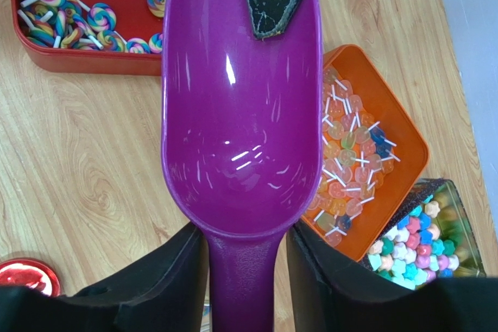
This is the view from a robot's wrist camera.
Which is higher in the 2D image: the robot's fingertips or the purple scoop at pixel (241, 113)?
the purple scoop at pixel (241, 113)
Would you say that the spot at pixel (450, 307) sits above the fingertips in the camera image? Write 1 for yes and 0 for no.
0
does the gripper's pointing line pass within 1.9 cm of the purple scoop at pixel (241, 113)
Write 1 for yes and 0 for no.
0
